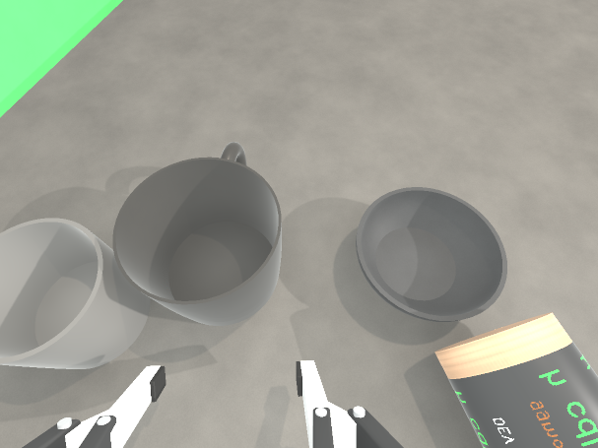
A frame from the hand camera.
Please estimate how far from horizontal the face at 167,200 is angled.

88°

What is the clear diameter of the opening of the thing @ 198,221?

3.4 inches

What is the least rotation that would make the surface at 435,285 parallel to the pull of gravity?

90°

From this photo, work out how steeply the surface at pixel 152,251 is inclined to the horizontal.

87°

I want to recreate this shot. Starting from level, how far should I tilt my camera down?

61°

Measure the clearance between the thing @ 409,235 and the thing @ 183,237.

2.0 inches

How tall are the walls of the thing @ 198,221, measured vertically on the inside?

2.8 inches

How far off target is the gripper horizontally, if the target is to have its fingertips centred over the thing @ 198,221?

3.0 inches

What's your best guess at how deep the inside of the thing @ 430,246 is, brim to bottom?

1.0 inches

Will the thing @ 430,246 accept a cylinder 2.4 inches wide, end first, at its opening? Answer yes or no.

yes

